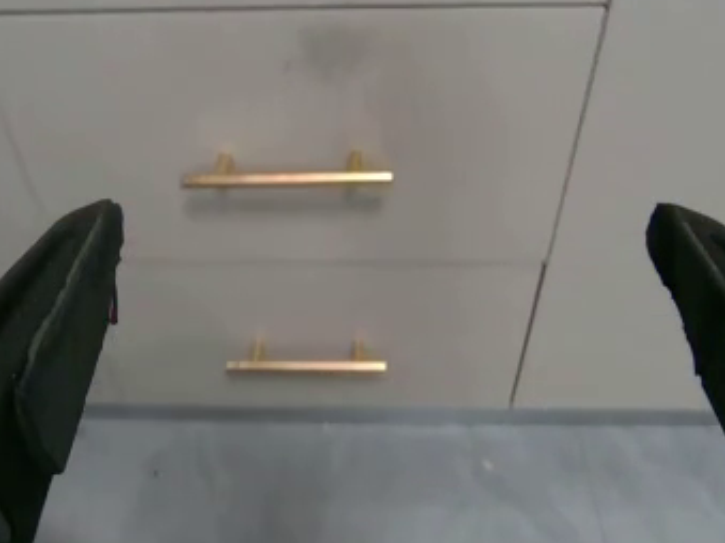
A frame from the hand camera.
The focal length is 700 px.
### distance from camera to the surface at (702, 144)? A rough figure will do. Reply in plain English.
In this image, the depth of the surface at (702, 144) is roughly 56 cm.

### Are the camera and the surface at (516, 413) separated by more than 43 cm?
Yes.

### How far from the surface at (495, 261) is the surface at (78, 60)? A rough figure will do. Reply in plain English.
A straight line from the surface at (78, 60) to the surface at (495, 261) would be 39 cm long.

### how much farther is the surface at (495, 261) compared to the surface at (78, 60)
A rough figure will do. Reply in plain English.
The camera's distance to the surface at (495, 261) is greater than its distance to the surface at (78, 60) by 18 cm.

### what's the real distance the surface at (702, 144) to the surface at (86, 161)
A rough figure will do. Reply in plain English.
A string stretched from the surface at (702, 144) to the surface at (86, 161) would measure 49 cm.

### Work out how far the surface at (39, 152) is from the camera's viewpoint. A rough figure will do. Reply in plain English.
The surface at (39, 152) is at a depth of 53 cm.

